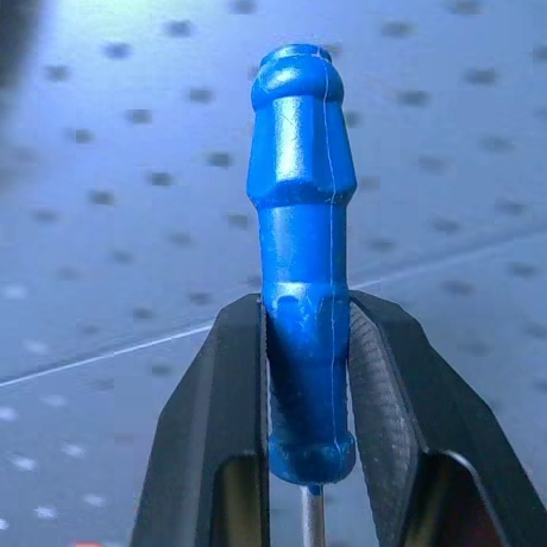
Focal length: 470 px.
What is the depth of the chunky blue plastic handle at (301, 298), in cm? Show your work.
Physical span ≈ 8.7 cm
Edge pixels: (301, 44), (301, 484)
Span in the image = 484 - 44 = 440 px
Depth = focal length * physical span / span in the image = 470 * 8.7 / 440 = 9.3 cm
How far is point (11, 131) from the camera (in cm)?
17.8
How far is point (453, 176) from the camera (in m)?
0.167
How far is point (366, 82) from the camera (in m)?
0.163
